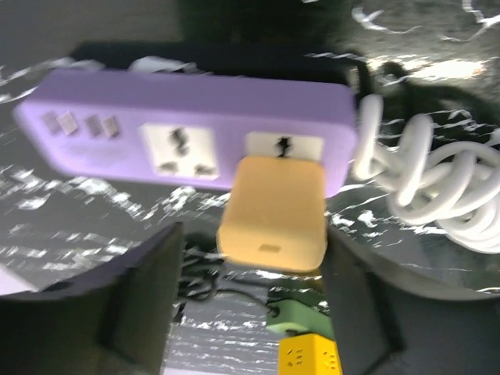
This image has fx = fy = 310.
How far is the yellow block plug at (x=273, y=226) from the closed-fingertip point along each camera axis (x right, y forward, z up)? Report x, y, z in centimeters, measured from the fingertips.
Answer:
(1.0, -2.9, 0.5)
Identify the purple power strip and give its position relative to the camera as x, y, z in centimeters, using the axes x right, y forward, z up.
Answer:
(-4.4, 14.3, 2.9)
